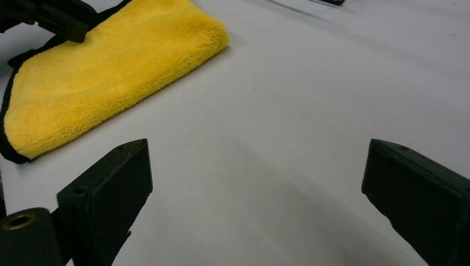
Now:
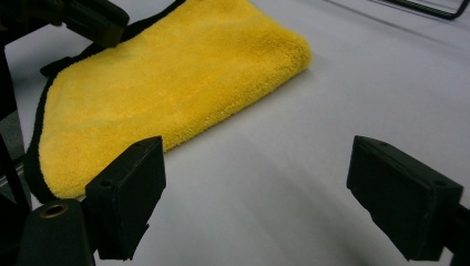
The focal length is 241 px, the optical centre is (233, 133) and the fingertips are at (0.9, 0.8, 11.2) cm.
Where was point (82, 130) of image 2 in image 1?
[41, 102]
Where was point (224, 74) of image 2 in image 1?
[159, 53]
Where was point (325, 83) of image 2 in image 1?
[243, 57]
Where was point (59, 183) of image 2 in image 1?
[20, 142]
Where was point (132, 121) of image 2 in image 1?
[84, 93]
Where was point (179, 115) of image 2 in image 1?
[121, 86]
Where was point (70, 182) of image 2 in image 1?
[30, 140]
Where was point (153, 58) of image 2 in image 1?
[105, 45]
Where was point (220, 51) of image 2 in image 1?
[159, 36]
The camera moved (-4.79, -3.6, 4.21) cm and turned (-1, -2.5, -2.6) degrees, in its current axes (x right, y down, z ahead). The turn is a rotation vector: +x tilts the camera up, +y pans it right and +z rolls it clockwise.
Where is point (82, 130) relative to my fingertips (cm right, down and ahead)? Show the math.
In image 1: (41, 102)
Lens distortion: small
With the camera's turn undone = (41, 102) rotated by (1, 2.5, 2.6) degrees = (59, 91)
Shift in y = 91 - 130 = -39 px
Pixels from centre = 91 - 133 = -42 px
Depth = (focal length · move down - pixels from centre · move ahead) / shift = (241 · (-3.6) - (-42) · 4.21) / (-39) = (-867.6 - (-176.82)) / (-39) = -690.78 / (-39) = 17.7 cm
Right of the camera = (x - centre x) · depth / focal length = (82 - 233) · 17.7 / 241 = -11.1 cm
Down from the camera = (y - centre y) · depth / focal length = (130 - 133) · 17.7 / 241 = -0.2 cm
From the fingertips = (right, down, depth) - fingertips = (-11.1, -0.2, 17.7) - (0.9, 0.8, 11.2) = (-12.0, -1.0, 6.5) cm
Between the fingers? no
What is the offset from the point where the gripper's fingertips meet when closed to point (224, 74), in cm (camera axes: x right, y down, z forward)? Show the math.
In image 1: (159, 53)
Lens distortion: small
With the camera's turn undone = (159, 53) rotated by (1, 2.5, 2.6) degrees = (174, 46)
Shift in x = 174 - 224 = -50 px
Pixels from centre = 174 - 233 = -59 px
Depth = (focal length · move right - pixels from centre · move ahead) / shift = (241 · (-4.79) - (-59) · 4.21) / (-50) = (-1154.39 - (-248.39)) / (-50) = -906 / (-50) = 18.1 cm
Right of the camera = (x - centre x) · depth / focal length = (224 - 233) · 18.1 / 241 = -0.7 cm
Down from the camera = (y - centre y) · depth / focal length = (74 - 133) · 18.1 / 241 = -4.4 cm
From the fingertips = (right, down, depth) - fingertips = (-0.7, -4.4, 18.1) - (0.9, 0.8, 11.2) = (-1.6, -5.2, 6.9) cm
Between the fingers? no
